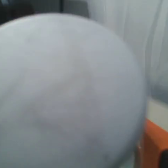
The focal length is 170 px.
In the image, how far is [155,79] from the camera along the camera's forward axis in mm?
664

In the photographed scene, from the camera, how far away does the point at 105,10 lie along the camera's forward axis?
67.7 centimetres

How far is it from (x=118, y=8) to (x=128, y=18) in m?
0.056

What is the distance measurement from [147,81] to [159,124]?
23.3 centimetres

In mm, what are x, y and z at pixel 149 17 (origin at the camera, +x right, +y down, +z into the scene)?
(210, -216, 566)

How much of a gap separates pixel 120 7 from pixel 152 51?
0.196 meters

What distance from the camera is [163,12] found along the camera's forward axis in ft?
1.736

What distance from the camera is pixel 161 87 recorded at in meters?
0.665

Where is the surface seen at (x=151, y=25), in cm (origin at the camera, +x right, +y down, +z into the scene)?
(22.0, -19.2, 57.5)

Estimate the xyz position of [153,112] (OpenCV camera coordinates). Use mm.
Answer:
(209, 86, 542)

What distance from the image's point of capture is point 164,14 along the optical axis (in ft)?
1.740

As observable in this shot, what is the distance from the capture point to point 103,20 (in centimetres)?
70.8

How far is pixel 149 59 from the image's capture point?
0.641 metres

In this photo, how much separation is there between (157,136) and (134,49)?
620mm

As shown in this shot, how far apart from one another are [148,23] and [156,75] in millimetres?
190

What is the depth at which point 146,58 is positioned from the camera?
65.0 centimetres

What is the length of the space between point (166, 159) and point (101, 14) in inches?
27.69

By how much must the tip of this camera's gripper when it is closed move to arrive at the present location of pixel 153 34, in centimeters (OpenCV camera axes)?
(23.4, -19.3, 46.5)

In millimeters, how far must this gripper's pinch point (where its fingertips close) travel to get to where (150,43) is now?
566

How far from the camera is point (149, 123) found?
0.100 metres
